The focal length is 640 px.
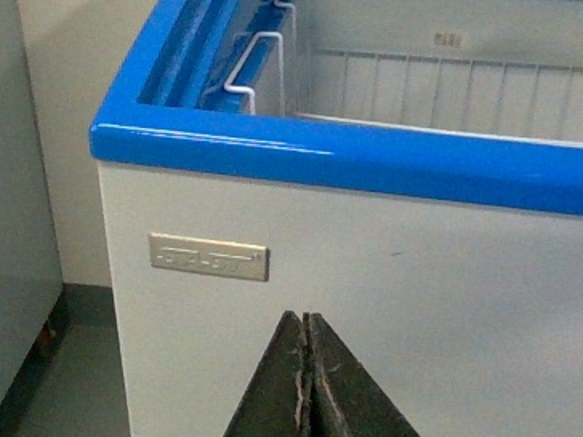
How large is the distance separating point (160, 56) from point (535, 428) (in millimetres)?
331

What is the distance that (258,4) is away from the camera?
60.9 centimetres

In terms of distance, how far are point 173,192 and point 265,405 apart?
0.289m

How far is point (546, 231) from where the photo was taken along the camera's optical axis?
0.335 metres

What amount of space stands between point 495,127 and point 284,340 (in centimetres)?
84.0

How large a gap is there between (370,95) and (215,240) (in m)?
0.544

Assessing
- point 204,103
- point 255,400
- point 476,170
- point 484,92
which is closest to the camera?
point 255,400

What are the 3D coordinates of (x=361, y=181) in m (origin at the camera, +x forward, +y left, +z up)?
(0.332, -0.035, 0.019)

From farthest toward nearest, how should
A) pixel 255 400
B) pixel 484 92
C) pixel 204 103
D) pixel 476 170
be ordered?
1. pixel 484 92
2. pixel 204 103
3. pixel 476 170
4. pixel 255 400

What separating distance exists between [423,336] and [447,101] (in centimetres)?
53.7

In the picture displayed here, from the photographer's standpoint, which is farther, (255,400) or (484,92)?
(484,92)

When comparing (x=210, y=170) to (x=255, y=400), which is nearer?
(x=255, y=400)

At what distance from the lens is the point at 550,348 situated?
379mm

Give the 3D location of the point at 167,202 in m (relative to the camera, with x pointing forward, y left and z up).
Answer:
(0.360, 0.071, 0.009)

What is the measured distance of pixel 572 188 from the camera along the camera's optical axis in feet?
1.036

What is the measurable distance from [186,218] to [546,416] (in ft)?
0.831

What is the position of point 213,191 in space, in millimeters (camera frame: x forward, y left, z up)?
(351, 43, 15)

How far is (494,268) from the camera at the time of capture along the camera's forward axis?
35.3 centimetres

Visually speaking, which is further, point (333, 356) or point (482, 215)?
point (482, 215)

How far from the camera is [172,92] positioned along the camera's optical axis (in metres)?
0.386

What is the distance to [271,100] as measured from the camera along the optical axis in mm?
558

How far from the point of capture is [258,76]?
1.628ft

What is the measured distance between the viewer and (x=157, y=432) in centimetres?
47.6
